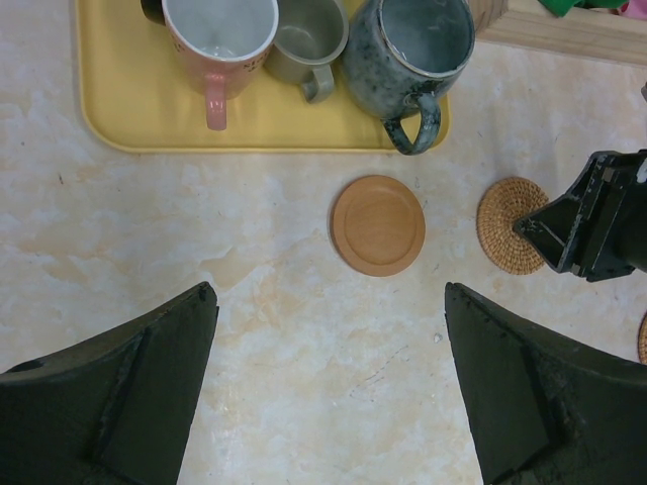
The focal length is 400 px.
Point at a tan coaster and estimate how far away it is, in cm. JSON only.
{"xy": [513, 197], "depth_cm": 39.7}
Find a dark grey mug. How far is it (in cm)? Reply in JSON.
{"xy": [409, 47], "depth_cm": 33.3}
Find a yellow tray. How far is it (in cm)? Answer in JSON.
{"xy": [140, 106], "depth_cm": 29.9}
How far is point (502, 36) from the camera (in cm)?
39.6
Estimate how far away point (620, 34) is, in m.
0.402
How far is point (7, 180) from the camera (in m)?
0.273
